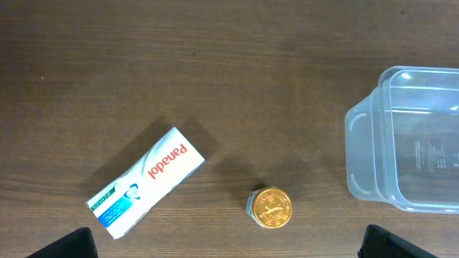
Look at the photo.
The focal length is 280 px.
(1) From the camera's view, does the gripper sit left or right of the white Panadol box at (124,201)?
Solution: right
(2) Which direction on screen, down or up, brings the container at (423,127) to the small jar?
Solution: down
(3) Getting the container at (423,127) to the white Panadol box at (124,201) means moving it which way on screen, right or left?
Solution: left
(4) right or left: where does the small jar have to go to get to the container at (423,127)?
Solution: right
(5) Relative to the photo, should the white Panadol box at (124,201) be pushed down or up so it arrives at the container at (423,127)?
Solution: up
